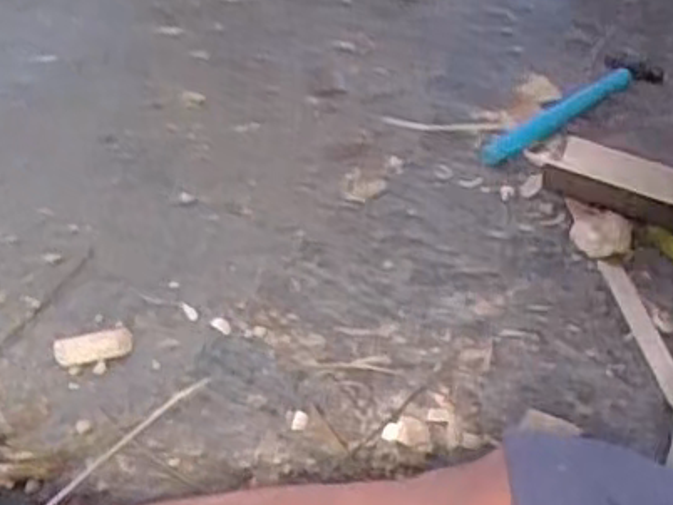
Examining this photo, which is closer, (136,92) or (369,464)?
(369,464)

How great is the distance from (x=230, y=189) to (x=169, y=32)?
30.3 cm

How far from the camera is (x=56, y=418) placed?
0.808 metres

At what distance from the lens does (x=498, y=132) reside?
106.9cm

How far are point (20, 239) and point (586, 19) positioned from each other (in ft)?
2.303

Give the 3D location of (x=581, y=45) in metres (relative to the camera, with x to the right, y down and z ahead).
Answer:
(0.289, -0.244, 1.207)

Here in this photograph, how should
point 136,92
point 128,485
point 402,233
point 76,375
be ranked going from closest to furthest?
point 128,485, point 76,375, point 402,233, point 136,92

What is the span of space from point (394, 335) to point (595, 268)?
204 millimetres

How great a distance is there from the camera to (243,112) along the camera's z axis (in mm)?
1097

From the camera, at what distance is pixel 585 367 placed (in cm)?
83.7

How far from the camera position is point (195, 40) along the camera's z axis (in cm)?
120.6

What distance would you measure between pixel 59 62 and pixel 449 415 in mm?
637

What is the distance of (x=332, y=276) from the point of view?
0.926 metres

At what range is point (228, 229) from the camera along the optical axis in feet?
3.190

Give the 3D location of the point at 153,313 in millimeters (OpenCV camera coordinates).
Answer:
(-155, 52, 886)

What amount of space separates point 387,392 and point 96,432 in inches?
8.89

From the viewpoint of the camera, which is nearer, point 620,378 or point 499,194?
point 620,378

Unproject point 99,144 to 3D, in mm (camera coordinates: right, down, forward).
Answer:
(-237, -108, 1064)

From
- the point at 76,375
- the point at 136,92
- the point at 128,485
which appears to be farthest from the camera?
the point at 136,92

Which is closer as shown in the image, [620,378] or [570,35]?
[620,378]

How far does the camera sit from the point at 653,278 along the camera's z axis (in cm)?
91.2

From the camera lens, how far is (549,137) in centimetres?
105.0

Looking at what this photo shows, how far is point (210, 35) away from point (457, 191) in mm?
377
